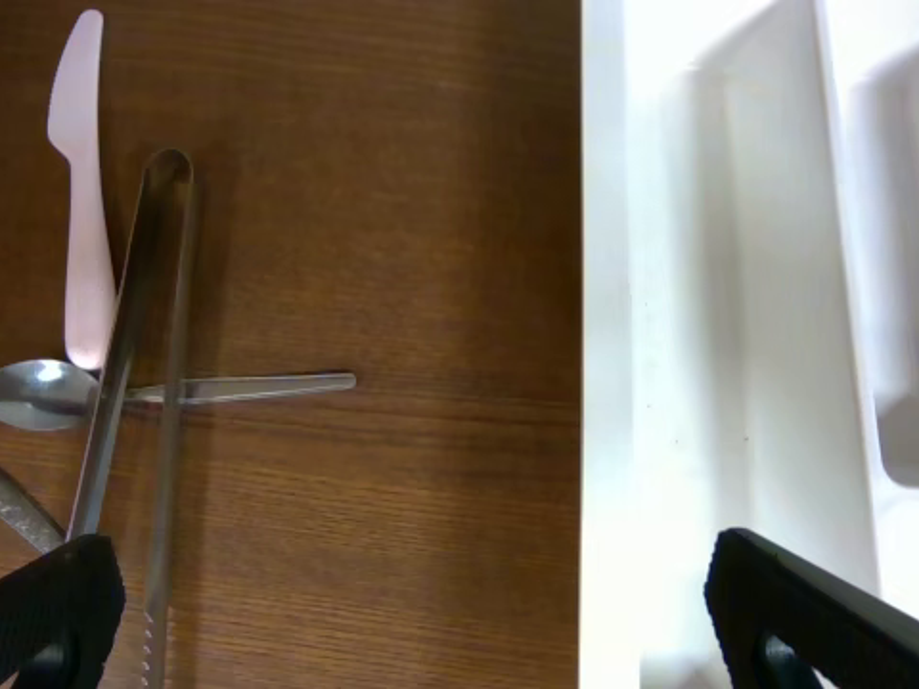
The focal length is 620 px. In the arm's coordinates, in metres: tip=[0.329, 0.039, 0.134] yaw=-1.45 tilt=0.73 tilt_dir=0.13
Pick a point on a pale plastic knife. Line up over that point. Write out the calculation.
Pale plastic knife: pixel (75, 88)
Spot straight below the gripper: (418, 540)
Error right in the image ≈ -0.158 m
Error up in the image ≈ 0.193 m
Image right, in the arm's axes = (cos(yaw), sin(yaw)) = (cos(-1.45), sin(-1.45)) = (0.121, -0.993)
Image up, in the arm's axes = (-sin(yaw), cos(yaw)) = (0.993, 0.121)
Move = error right × image right + error up × image up = -0.158 × (0.121, -0.993) + 0.193 × (0.993, 0.121) = (0.173, 0.180) m
Goal = tip + move = (0.329, 0.039) + (0.173, 0.180) = (0.502, 0.219) m
Length of the move = √(0.173² + 0.180²) = 0.250 m
Already lined up (within 0.02 m)? 0.250 ≥ 0.02, so no
